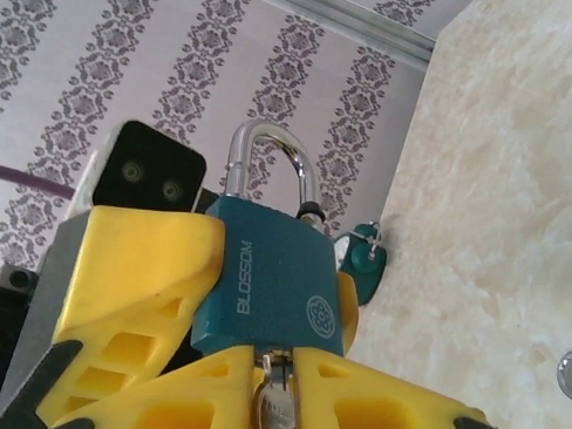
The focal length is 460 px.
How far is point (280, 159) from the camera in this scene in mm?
738

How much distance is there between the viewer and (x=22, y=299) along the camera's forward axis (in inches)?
5.79

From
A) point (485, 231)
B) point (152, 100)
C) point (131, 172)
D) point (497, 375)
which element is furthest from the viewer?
point (152, 100)

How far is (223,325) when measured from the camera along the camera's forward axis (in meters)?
0.093

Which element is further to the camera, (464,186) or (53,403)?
(464,186)

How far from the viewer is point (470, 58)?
1.863 feet

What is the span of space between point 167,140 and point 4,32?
2.177 feet

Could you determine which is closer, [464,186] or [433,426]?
[433,426]

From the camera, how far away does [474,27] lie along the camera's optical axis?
0.592 m

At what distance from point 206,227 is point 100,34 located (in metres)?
0.721

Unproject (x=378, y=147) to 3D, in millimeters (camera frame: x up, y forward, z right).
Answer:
(113, 769, 152)

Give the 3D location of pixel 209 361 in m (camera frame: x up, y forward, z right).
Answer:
(-0.026, 0.083, -0.014)

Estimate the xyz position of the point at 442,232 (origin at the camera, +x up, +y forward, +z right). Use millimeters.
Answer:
(-18, 474, 159)

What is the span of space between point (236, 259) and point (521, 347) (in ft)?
0.916

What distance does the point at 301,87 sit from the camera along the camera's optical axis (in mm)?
756

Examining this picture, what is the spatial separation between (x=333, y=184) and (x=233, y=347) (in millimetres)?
670

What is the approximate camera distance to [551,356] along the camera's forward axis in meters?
0.284

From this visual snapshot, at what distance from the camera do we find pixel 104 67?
0.699 m

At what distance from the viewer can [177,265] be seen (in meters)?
0.095

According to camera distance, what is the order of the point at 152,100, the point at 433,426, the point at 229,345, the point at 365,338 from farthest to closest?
1. the point at 152,100
2. the point at 365,338
3. the point at 229,345
4. the point at 433,426

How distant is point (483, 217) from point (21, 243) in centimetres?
60.6

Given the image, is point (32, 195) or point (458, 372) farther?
point (32, 195)

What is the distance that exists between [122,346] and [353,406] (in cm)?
5.5
